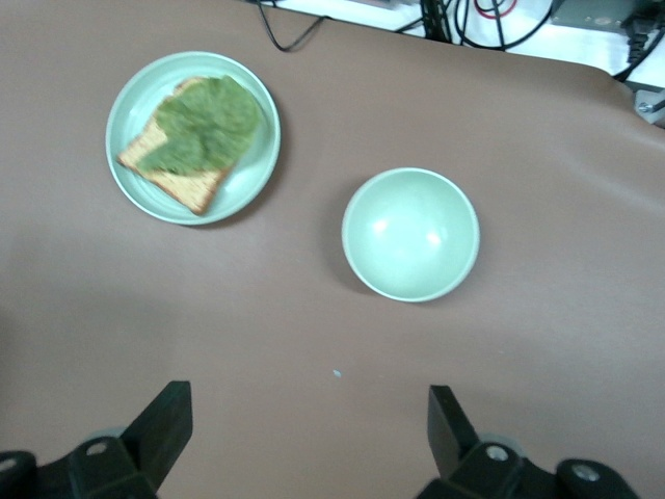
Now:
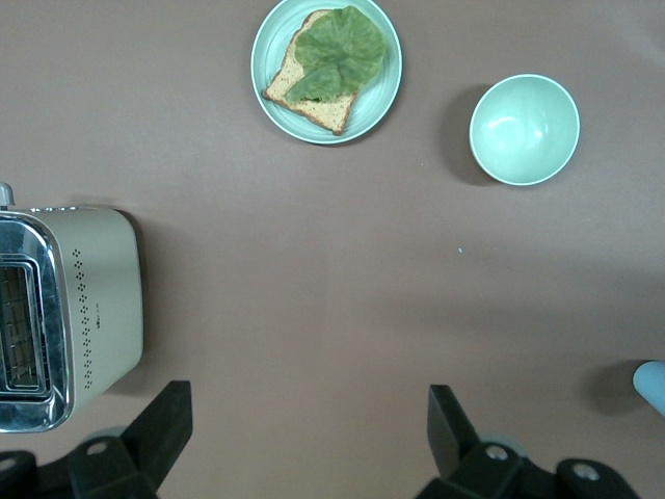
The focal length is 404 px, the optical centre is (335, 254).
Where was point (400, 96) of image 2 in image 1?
[278, 179]
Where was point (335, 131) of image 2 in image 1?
[193, 210]
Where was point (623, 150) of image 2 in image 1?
[541, 270]
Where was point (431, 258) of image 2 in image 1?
[299, 378]
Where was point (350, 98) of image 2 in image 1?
[217, 174]
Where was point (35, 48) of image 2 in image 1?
out of view
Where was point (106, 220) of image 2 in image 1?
out of view
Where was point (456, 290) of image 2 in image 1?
[327, 425]
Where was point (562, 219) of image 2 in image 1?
[466, 348]
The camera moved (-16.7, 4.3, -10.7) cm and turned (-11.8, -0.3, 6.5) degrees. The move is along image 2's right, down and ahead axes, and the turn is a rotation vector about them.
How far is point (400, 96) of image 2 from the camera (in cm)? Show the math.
Same point in image 1: (278, 179)
Lens distortion: small
Without the rotation = (278, 179) rotated by (11.8, 0.3, -6.5) degrees = (263, 96)
Disparity in x = 263 - 400 = -137 px
Pixels from centre = 263 - 335 = -72 px
Depth = (focal length · move right - pixels from centre · move ahead) / disparity = (404 · (-16.7) - (-72) · (-10.7)) / (-137) = (-6746.8 - 770.4) / (-137) = -7517.2 / (-137) = 54.9 cm
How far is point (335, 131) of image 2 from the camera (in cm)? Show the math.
Same point in image 1: (193, 210)
Lens distortion: small
Without the rotation = (193, 210) rotated by (11.8, 0.3, -6.5) degrees = (181, 140)
Disparity in x = 181 - 335 = -154 px
Pixels from centre = 181 - 335 = -154 px
Depth = (focal length · move right - pixels from centre · move ahead) / disparity = (404 · (-16.7) - (-154) · (-10.7)) / (-154) = (-6746.8 - 1647.8) / (-154) = -8394.6 / (-154) = 54.5 cm
